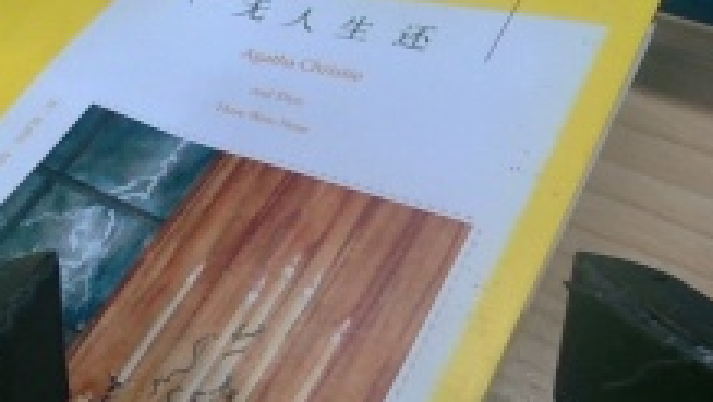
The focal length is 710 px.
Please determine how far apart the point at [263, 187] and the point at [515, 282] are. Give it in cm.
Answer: It comes to 4.4 centimeters.
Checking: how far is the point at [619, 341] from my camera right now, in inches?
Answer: Approximately 3.3 inches.
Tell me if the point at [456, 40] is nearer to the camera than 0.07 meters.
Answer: No.
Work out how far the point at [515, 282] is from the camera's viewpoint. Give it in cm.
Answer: That's 10.6 centimeters.
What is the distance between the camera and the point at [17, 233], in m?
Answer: 0.118 meters, roughly.
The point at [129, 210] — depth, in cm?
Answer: I'd estimate 12.0 centimeters.
